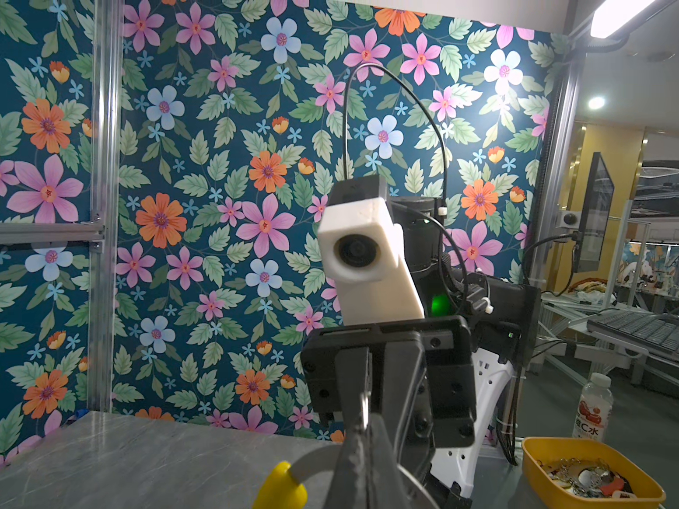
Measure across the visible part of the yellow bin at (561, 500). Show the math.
Physical span ~ 25.8 cm
Edge pixels: (529, 481), (655, 481)
Span in the image = 655 - 529 = 126 px
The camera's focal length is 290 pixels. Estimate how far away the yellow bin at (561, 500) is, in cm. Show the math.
Distance from the camera = focal length * physical span / span in the image = 290 * 25.8 / 126 = 59.4 cm
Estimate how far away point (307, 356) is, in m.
0.18
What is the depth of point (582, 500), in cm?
54.2
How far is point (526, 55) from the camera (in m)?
0.67
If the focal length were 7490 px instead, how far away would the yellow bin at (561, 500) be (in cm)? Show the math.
Distance from the camera = focal length * physical span / span in the image = 7490 * 25.8 / 126 = 1533.7 cm
